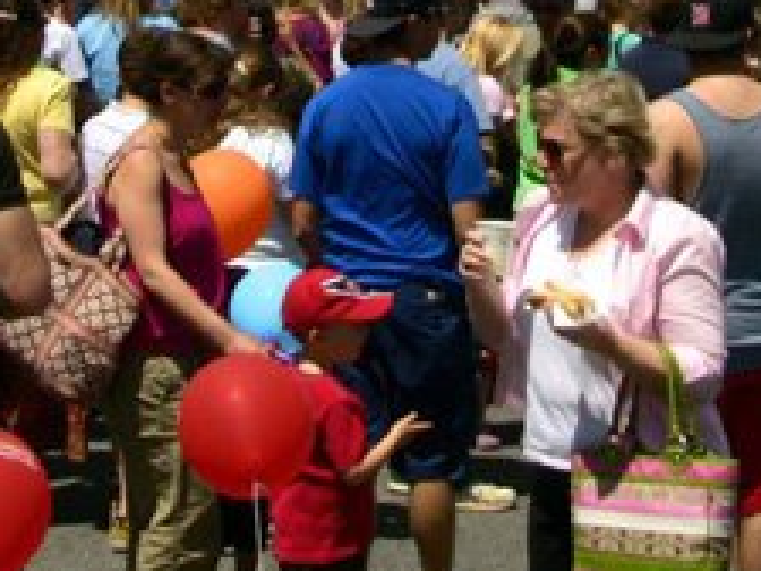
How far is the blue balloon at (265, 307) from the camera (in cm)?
628.5
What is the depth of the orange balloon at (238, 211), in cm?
671.1
